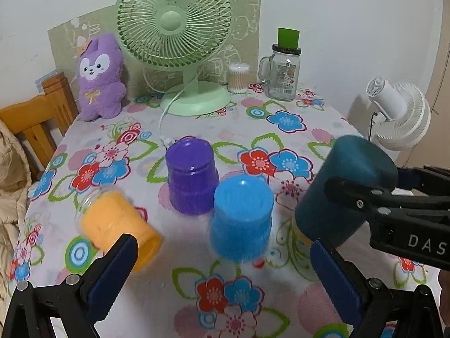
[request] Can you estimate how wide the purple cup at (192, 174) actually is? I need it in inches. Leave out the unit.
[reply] 2.2
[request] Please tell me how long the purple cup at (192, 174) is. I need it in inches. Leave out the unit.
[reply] 3.6
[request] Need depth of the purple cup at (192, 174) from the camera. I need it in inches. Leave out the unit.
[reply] 8.3
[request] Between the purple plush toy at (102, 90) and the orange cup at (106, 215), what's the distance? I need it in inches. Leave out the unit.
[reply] 14.5
